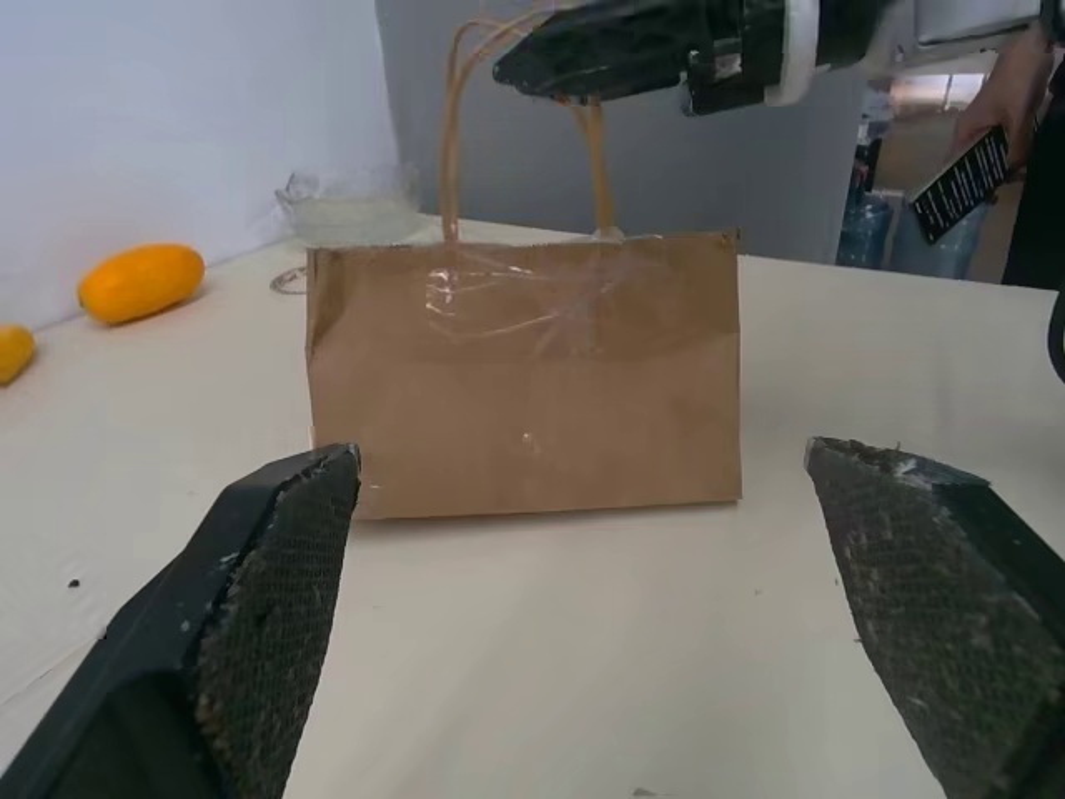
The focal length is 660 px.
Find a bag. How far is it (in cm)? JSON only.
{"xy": [541, 378], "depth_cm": 30.3}
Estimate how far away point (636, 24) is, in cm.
21.6
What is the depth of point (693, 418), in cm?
30.0
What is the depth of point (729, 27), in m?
0.222
